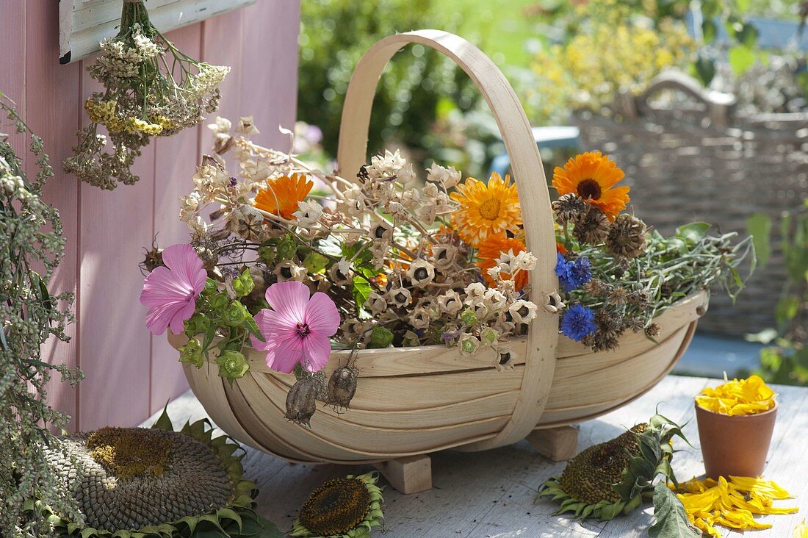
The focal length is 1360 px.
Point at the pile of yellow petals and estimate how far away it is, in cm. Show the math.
Pixel: (731, 503)
Edges: (683, 504), (796, 507)
Apparent size = sqrt((796 - 683)^2 + (507 - 504)^2) = 113 px
Physical size ≈ 9.4 cm
Distance from the camera = focal length * physical size / apparent size = 1360 * 9.4 / 113 = 113.1 cm
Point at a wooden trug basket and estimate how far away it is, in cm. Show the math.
Pixel: (441, 374)
Edges: (311, 463), (554, 244)
Apparent size = sqrt((554 - 311)^2 + (463 - 244)^2) = 327 px
Physical size ≈ 26.2 cm
Distance from the camera = focal length * physical size / apparent size = 1360 * 26.2 / 327 = 109.0 cm
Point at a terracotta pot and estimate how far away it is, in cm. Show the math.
Pixel: (734, 442)
Edges: (701, 446), (770, 438)
Apparent size = sqrt((770 - 701)^2 + (446 - 438)^2) = 69 px
Physical size ≈ 5.9 cm
Distance from the camera = focal length * physical size / apparent size = 1360 * 5.9 / 69 = 116.3 cm
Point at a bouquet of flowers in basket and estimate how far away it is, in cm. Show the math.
Pixel: (407, 258)
Edges: (145, 263), (742, 258)
Apparent size = sqrt((742 - 145)^2 + (263 - 258)^2) = 597 px
Physical size ≈ 48.3 cm
Distance from the camera = focal length * physical size / apparent size = 1360 * 48.3 / 597 = 110.0 cm
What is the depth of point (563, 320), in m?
1.103
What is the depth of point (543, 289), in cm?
107.1
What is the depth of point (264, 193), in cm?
110.6
